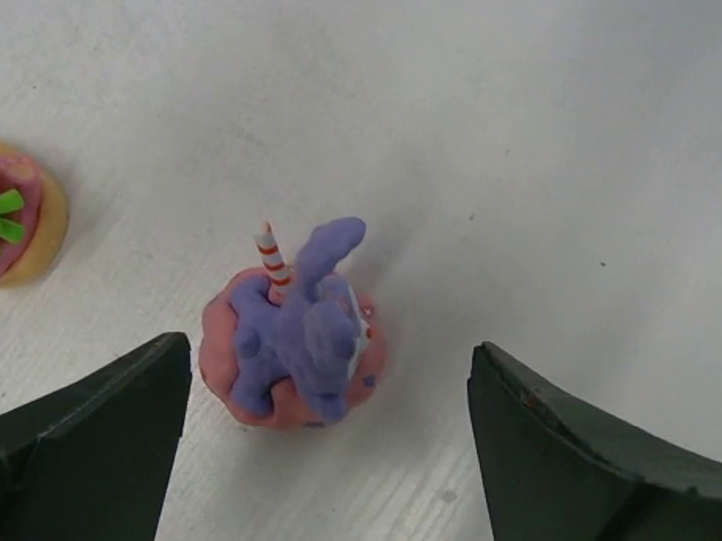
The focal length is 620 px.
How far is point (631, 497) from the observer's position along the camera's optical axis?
0.213 ft

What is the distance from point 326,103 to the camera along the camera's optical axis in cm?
23.6

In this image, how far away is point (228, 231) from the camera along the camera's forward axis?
0.229 m

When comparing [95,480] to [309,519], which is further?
[309,519]

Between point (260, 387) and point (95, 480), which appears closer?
point (95, 480)

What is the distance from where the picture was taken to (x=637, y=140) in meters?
0.241

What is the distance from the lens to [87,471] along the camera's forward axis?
9.2 centimetres

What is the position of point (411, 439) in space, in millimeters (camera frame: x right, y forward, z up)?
(18, 224, -61)

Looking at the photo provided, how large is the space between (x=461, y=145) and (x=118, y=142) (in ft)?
0.424

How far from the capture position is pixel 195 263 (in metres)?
0.227

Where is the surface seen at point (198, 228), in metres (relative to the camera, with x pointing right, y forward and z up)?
(-0.060, 0.229, 0.015)

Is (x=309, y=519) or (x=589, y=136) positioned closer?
(x=309, y=519)

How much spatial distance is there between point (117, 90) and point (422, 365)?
0.507 ft

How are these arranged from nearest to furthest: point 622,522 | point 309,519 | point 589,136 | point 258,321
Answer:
point 622,522, point 258,321, point 309,519, point 589,136

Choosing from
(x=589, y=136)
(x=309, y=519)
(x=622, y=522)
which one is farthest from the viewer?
(x=589, y=136)

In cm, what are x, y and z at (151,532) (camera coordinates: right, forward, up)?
(-4.3, 12.4, -5.4)

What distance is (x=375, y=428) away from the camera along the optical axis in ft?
0.736

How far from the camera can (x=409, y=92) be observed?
0.238 m

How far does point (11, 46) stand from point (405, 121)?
6.01 inches

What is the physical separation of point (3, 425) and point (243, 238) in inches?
5.70

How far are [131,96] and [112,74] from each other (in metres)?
0.011

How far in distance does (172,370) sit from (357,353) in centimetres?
6.2

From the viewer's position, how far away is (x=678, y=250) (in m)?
0.237
